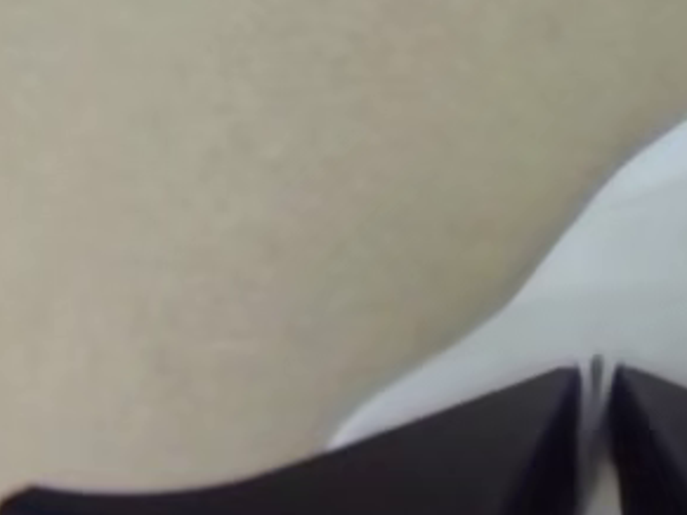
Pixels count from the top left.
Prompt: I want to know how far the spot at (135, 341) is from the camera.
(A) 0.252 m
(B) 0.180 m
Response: (B) 0.180 m

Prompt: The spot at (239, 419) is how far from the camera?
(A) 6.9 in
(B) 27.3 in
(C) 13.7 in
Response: (A) 6.9 in

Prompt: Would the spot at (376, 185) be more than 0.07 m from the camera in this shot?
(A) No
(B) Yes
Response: (B) Yes

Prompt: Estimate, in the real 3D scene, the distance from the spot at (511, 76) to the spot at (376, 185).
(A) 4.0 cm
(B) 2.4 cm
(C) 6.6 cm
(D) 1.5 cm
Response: (A) 4.0 cm

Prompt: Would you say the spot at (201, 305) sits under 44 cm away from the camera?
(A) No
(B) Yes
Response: (B) Yes

